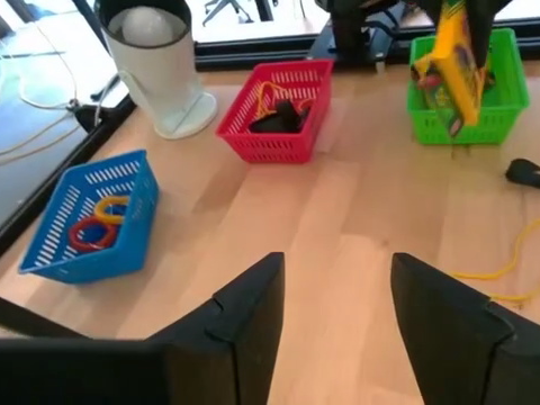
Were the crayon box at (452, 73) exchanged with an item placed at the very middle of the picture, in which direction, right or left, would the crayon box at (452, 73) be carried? Left.
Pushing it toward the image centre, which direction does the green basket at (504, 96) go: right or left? Left.
